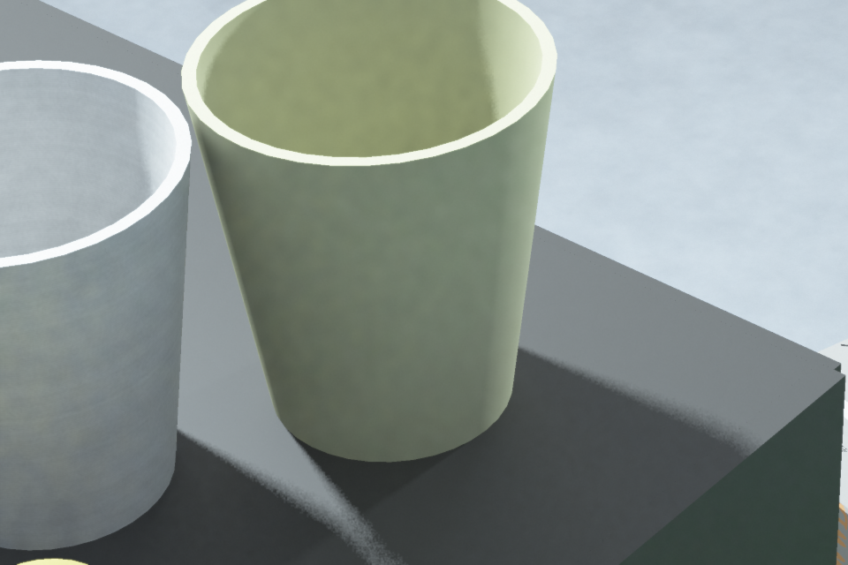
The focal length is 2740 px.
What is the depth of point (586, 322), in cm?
63.6
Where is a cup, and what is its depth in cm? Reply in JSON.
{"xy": [385, 240], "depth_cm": 55.3}
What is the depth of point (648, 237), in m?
2.291
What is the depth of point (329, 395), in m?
0.587
